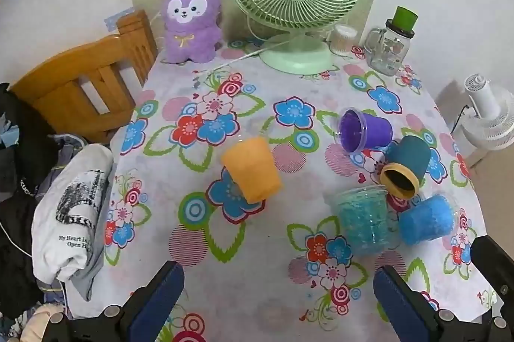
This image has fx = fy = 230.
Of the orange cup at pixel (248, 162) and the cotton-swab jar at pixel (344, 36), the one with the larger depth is the cotton-swab jar.
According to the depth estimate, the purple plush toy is 33 centimetres from the camera.
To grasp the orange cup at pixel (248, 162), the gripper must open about 6 centimetres.
